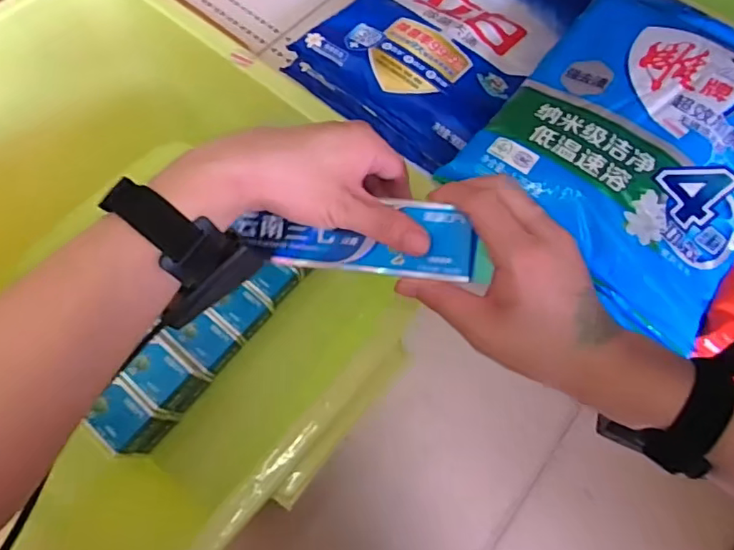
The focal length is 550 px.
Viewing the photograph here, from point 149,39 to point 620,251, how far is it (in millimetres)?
532

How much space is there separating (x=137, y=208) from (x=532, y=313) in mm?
229

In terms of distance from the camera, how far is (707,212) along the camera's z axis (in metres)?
0.481

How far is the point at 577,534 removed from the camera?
61.7 centimetres

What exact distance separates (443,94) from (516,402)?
357 millimetres

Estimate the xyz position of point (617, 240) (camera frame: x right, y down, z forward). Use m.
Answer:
(0.222, -0.033, 0.472)

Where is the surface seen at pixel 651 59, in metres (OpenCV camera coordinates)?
(0.287, -0.218, 0.510)

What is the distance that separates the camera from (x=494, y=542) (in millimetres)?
617

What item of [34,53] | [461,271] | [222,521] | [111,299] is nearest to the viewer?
[111,299]

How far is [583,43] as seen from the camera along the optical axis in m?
0.536

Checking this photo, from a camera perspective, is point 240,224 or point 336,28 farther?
point 336,28

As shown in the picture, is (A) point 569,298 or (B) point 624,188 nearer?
(A) point 569,298

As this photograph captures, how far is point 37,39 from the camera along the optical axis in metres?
0.535

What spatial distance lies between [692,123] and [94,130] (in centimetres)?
62.2

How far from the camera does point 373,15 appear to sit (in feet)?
1.983

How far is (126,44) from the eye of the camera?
22.85 inches

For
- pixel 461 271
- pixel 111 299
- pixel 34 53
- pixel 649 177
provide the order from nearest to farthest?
pixel 111 299
pixel 461 271
pixel 649 177
pixel 34 53

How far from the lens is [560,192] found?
48.1 centimetres

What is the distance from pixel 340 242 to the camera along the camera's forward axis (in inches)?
14.75

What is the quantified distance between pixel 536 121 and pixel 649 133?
0.337 feet

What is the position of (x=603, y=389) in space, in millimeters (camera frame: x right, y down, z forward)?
(134, 62, 312)

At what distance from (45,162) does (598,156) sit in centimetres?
56.8

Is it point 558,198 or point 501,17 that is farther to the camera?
point 501,17
